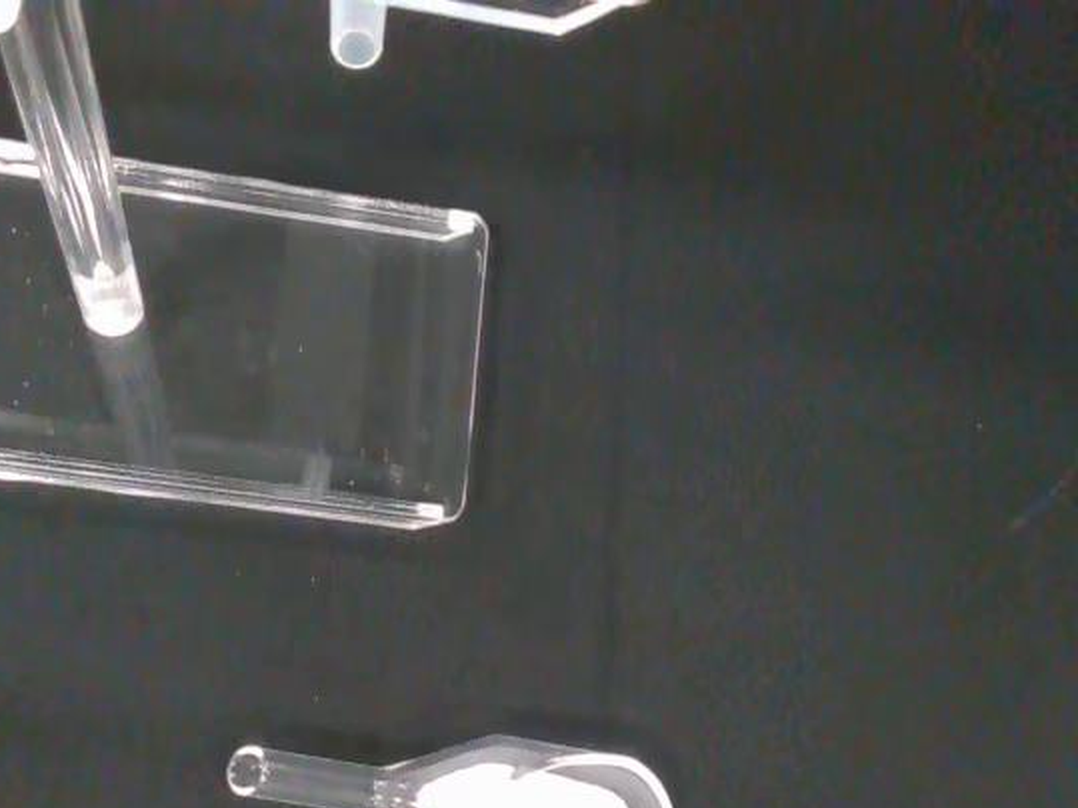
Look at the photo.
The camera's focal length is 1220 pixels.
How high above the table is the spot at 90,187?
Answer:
73 mm
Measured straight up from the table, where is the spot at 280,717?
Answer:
0 mm
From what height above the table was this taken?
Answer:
306 mm
